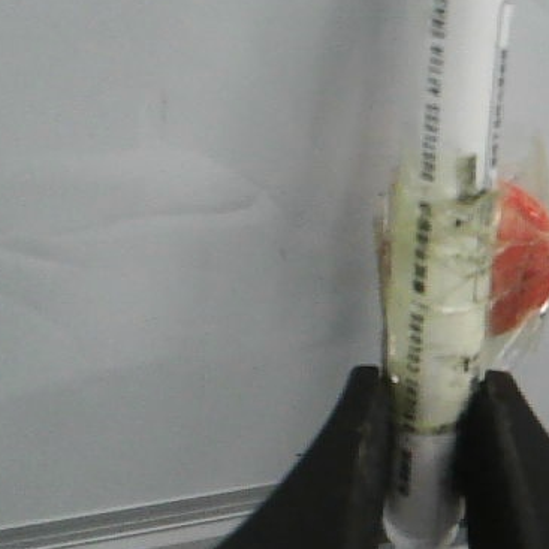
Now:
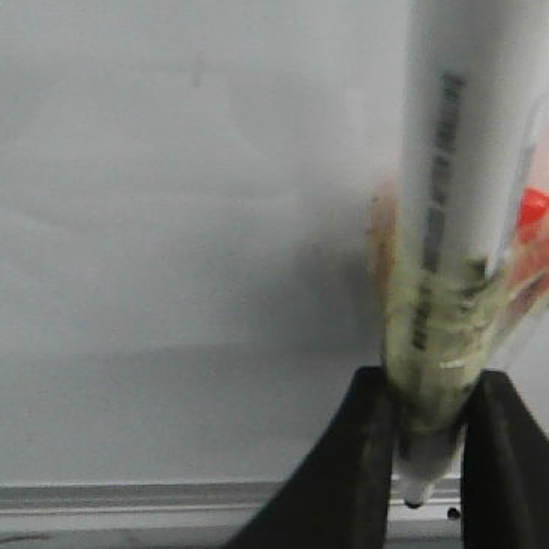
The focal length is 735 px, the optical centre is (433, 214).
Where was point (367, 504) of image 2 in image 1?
on the gripper
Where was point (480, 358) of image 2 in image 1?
moved
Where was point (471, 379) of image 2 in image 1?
moved
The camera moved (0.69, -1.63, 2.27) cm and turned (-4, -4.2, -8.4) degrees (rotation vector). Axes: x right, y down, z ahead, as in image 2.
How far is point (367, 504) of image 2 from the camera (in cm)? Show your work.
Same point in image 1: it moves with the camera, so can't triangulate
Depth by eye ≈ 7.7 cm
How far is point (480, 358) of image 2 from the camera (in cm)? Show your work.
Same point in image 1: it moved, so can't triangulate
Depth by eye ≈ 10.5 cm
